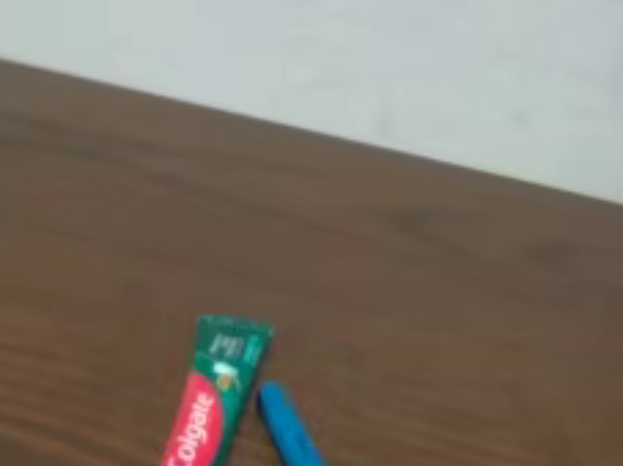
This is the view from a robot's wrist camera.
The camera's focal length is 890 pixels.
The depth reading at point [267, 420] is 0.348 m.
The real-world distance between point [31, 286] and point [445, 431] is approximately 0.201 m.
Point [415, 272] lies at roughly 0.485 m from the camera.
